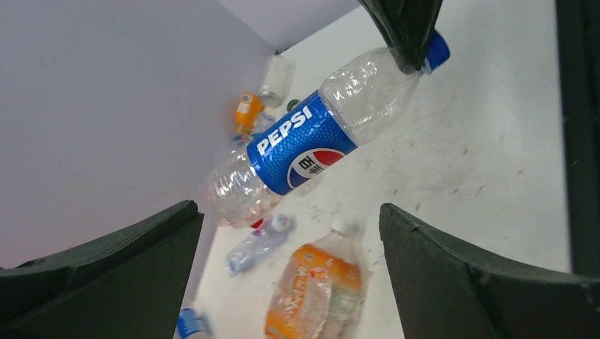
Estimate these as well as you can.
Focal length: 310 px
Operator: The blue cap at (438, 52), left or right of the fingertips, and how much?
Robot: It's 10 cm right.
Operator: Advance the TCP 8 cm along its approach direction: would it remain short of the blue cap at (438, 52)? Write 1 for yes and 0 for no.
Robot: 1
